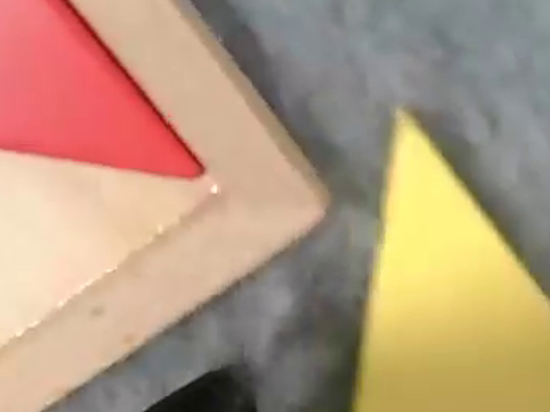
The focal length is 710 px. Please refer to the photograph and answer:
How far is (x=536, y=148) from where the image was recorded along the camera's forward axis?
10.0cm

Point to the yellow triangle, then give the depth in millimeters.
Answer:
[471, 382], 104 millimeters

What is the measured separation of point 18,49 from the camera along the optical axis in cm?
8.9

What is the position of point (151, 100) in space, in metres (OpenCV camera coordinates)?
(-0.015, -0.013, 0.091)

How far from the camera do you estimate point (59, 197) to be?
103 millimetres

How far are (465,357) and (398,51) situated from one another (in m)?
0.045

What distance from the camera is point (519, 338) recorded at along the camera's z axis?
102 millimetres

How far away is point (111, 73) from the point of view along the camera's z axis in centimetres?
8.9

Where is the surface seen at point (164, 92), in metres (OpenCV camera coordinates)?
(-0.014, -0.014, 0.090)

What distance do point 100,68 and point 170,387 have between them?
0.053m

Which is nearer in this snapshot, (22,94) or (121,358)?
(22,94)

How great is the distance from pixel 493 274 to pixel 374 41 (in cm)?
3.6

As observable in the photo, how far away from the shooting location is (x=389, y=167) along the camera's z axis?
10.0 cm

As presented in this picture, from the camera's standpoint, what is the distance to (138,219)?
0.340 ft

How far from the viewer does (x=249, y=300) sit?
0.359 ft

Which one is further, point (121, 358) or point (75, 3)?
point (121, 358)
